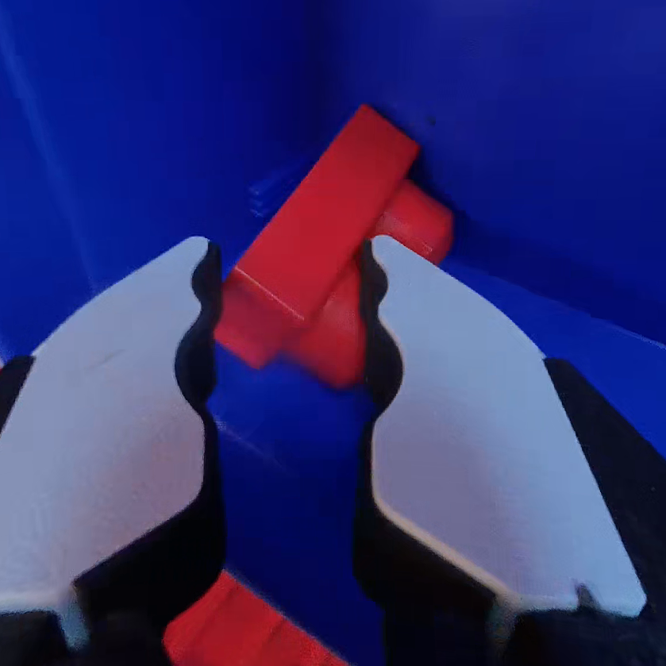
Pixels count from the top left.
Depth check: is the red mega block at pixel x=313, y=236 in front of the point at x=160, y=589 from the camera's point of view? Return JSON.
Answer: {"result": false}
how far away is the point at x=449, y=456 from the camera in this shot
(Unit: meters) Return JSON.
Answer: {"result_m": 0.081}
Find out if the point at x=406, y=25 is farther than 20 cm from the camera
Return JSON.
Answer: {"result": false}
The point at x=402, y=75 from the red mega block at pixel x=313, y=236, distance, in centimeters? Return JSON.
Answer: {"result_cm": 4.7}
